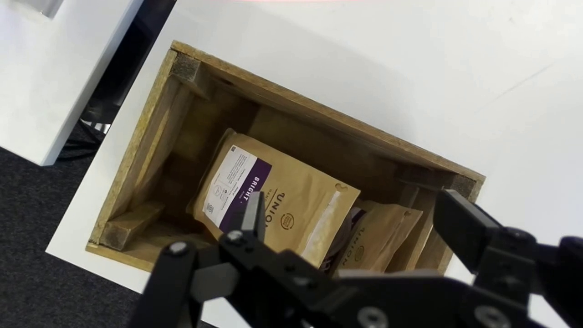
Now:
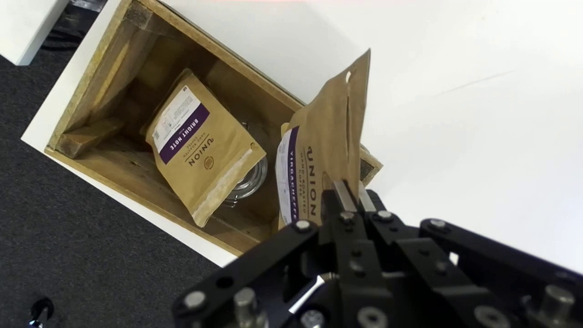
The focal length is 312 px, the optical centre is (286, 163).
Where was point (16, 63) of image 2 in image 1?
[41, 163]
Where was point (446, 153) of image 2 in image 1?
[521, 162]
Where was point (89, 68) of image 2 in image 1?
[135, 136]
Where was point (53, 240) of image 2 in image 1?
out of view
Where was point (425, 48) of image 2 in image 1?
[465, 58]
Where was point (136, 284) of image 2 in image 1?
out of view
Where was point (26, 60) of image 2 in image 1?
[51, 159]
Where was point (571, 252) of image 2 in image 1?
out of view
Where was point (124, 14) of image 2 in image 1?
[169, 69]
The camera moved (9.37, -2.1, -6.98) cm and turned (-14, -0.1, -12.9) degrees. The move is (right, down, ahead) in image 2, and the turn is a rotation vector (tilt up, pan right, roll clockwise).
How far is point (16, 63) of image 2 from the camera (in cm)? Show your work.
In image 1: (41, 163)
Lens distortion: small
Corrected for the turn = (41, 163) rotated by (14, 0.1, 12.9) degrees = (44, 27)
Shift in y = 27 − 63 = -36 px
Pixels from centre = 27 − 163 = -136 px
Depth = (focal length × move down − pixels from centre × move ahead) ÷ shift = (312 × (-2.1) − (-136) × (-6.98)) ÷ (-36) = (-655.2 − 949.28) ÷ (-36) = -1604.48 ÷ (-36) = 44.6 cm
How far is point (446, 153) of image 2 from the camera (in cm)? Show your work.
In image 1: (521, 162)
Lens distortion: small
Corrected for the turn = (521, 162) rotated by (14, 0.1, 12.9) degrees = (527, 139)
Shift in x = 527 − 446 = 81 px
Pixels from centre = 527 − 286 = 241 px
Depth = (focal length × move right − pixels from centre × move ahead) ÷ shift = (312 × 9.37 − 241 × (-6.98)) ÷ 81 = (2923.44 − (-1682.18)) ÷ 81 = 4605.62 ÷ 81 = 56.9 cm
